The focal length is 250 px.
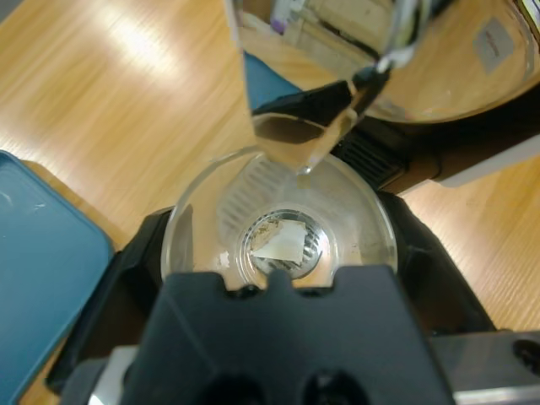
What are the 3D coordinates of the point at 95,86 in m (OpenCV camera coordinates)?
(-0.165, -0.121, 0.227)

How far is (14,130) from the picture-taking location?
222 mm

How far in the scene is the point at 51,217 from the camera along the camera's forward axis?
0.679 ft

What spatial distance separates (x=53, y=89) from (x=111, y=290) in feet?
0.858

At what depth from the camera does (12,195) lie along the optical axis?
0.690ft

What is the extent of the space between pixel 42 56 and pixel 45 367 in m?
0.282

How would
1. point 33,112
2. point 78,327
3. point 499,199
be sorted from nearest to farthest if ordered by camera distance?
point 78,327, point 499,199, point 33,112

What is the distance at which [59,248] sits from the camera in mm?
203

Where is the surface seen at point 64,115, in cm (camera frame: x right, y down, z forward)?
(-19.1, -9.4, 22.3)

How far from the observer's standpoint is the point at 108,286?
0.074m

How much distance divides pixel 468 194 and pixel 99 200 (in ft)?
1.010

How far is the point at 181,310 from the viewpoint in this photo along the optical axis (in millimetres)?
52

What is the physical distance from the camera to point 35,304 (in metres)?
0.197

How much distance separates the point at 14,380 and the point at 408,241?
0.301 m

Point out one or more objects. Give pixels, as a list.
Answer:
- clear glass (278, 222)

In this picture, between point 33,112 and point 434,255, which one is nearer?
point 434,255

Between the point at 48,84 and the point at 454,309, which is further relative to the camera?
the point at 48,84

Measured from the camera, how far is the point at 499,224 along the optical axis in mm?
201
